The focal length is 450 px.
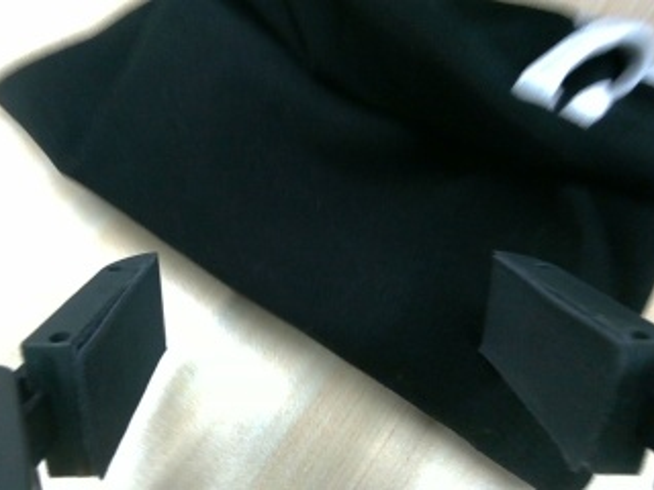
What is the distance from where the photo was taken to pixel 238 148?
13.1 cm

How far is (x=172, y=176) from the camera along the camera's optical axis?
12.4cm

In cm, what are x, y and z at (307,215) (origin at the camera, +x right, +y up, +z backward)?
(-0.6, 0.8, -12.2)

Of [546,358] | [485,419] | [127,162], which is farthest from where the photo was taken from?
[127,162]

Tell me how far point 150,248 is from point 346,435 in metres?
0.071

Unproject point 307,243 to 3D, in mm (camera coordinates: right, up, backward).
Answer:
(-5, 0, -119)

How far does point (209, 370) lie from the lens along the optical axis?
0.117m

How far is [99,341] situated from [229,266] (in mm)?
52

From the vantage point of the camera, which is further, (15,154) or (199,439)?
(15,154)

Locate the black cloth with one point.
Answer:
[366,172]

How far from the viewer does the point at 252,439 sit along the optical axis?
0.362 ft

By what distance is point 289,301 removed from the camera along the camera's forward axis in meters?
0.110

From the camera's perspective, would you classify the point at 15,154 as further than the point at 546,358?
Yes

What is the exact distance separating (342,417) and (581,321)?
0.219 ft

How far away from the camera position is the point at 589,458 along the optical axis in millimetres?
69

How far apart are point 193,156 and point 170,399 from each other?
0.224 ft

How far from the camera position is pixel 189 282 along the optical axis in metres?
0.111

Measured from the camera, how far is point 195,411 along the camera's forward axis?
4.38 inches
